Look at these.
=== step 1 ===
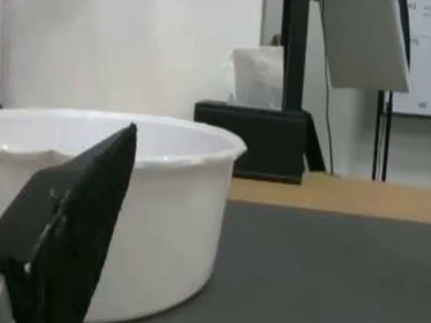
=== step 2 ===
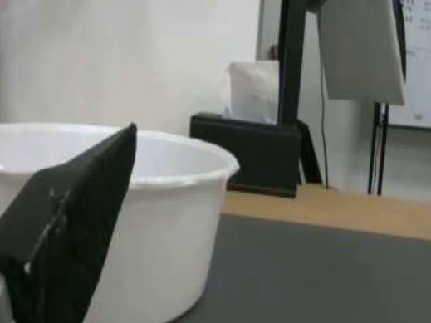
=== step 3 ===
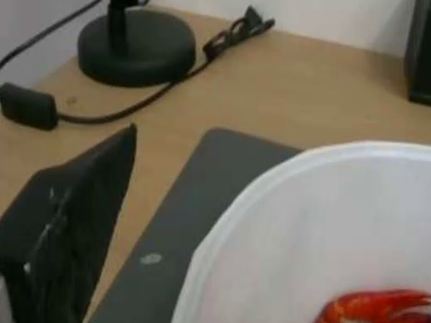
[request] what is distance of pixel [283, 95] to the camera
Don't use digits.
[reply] forty-seven centimetres
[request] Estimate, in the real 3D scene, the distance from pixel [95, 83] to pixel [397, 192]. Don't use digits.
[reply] thirty-six centimetres
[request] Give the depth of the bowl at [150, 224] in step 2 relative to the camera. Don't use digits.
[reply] twenty-eight centimetres
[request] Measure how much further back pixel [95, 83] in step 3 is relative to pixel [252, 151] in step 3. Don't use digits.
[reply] nine centimetres
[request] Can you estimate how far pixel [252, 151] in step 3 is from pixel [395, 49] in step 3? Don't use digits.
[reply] thirty-one centimetres
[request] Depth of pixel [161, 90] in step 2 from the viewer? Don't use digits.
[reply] eighty-six centimetres
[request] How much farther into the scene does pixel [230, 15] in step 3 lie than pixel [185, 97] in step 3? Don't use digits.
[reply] eighteen centimetres
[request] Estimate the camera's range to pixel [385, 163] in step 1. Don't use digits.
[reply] two hundred four centimetres
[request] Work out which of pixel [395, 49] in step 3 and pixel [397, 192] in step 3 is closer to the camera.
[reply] pixel [397, 192] in step 3
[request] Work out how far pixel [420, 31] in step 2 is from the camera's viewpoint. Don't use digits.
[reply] two hundred fifty-nine centimetres
